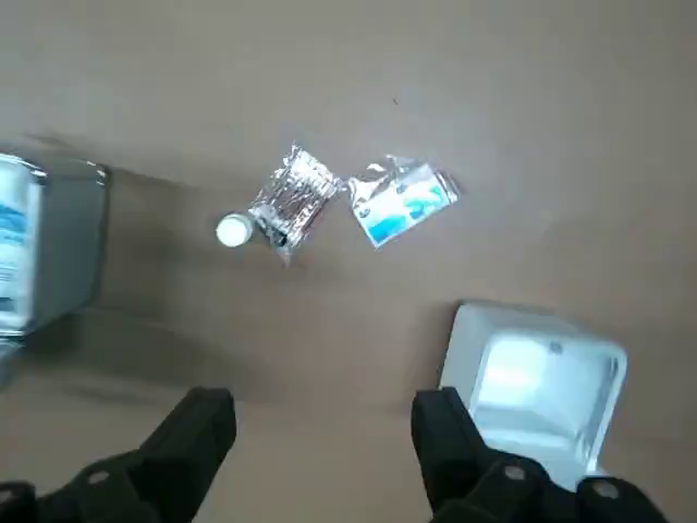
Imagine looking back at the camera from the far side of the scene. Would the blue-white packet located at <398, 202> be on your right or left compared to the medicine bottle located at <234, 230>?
Left
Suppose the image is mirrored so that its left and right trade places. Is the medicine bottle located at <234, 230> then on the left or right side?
Right
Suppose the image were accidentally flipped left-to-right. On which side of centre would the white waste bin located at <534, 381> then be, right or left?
Left
